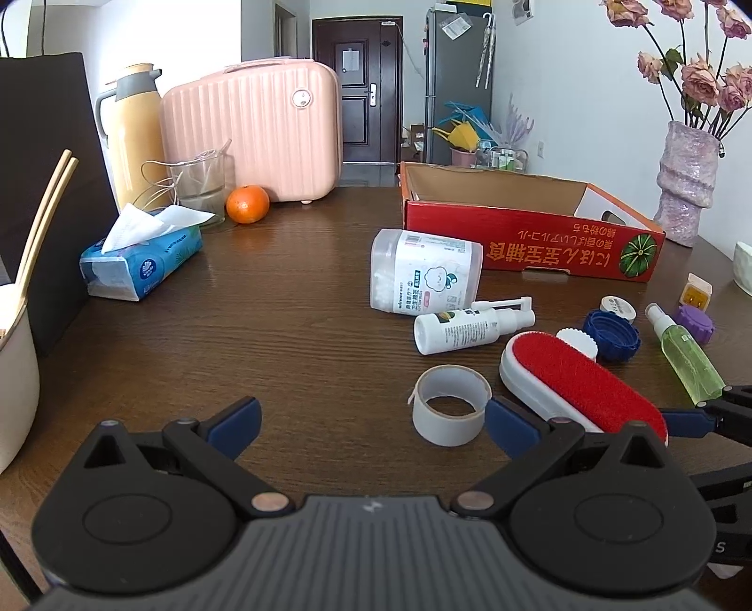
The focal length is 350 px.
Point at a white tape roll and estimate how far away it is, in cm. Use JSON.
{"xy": [445, 380], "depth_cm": 21.3}
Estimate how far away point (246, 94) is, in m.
0.43
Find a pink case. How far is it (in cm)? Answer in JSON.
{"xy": [278, 109], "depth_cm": 45.0}
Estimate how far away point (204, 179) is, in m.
0.46
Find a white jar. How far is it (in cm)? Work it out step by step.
Location: (419, 272)
Opposite edges: (371, 267), (478, 283)
Size in the image = √((478 - 371)² + (283 - 267)²) = 108 px
Physical size ≈ 8.3 cm
Depth = focal length × physical size / size in the image = 350 × 8.3 / 108 = 26.9 cm
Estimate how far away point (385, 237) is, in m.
0.27
